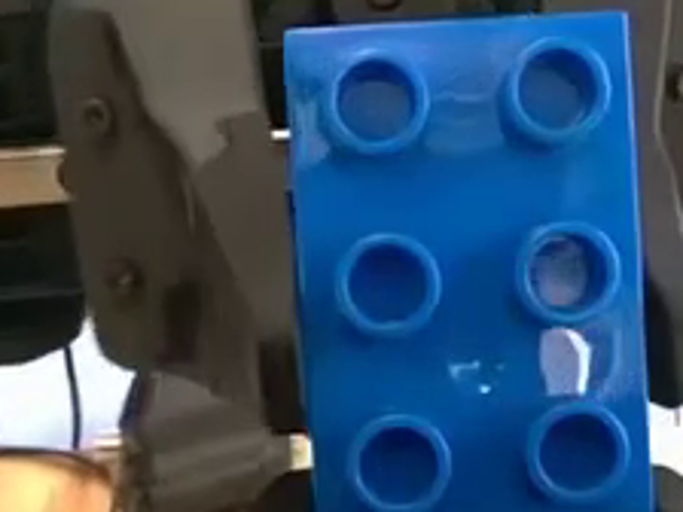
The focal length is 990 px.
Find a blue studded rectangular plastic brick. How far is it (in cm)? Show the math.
Position in the image: (461, 117)
Endpoints: (304, 369), (642, 350)
Span in the image = √((642 − 304)² + (369 − 350)²) = 339 px
Physical span ≈ 3.2 cm
Distance from the camera = focal length × physical span / span in the image = 990 × 3.2 / 339 = 9.3 cm
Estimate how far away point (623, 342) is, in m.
0.092
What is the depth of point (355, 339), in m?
0.092
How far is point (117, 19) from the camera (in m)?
0.146
